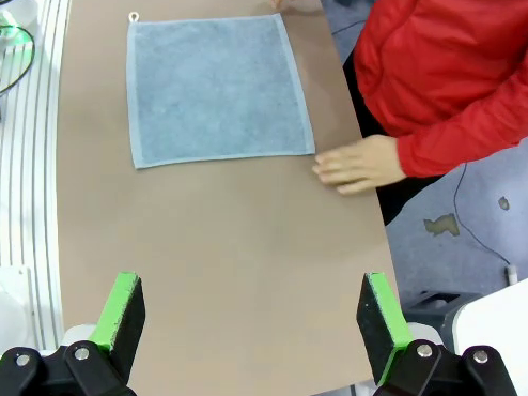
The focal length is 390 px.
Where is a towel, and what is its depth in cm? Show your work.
Position in the image: (216, 89)
Edges: (127, 94), (299, 80)
Size in the image = √((299 − 127)² + (94 − 80)²) = 173 px
Actual size ≈ 35.4 cm
Depth = focal length × actual size ÷ size in the image = 390 × 35.4 ÷ 173 = 79.8 cm
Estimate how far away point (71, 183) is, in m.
0.660
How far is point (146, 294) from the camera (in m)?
0.618
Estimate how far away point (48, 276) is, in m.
0.732
